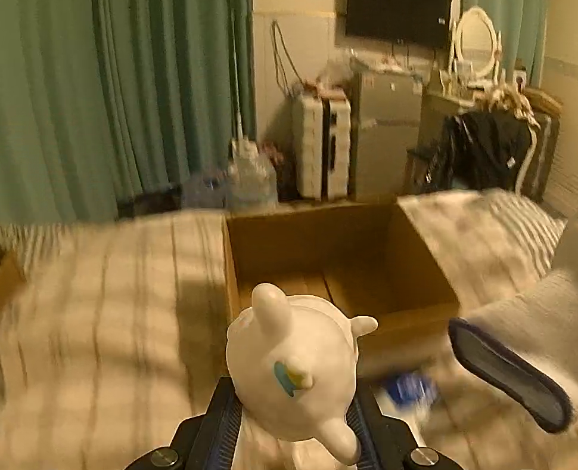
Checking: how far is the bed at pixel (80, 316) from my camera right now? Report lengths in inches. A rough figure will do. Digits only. 13
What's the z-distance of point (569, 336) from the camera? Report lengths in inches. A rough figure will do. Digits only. 4
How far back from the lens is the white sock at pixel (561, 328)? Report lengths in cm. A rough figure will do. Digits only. 10
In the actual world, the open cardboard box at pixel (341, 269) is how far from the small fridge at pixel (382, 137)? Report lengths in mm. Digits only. 1717
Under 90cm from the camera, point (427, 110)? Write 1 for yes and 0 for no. 0
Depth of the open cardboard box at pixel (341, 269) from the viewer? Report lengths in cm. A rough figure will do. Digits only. 50
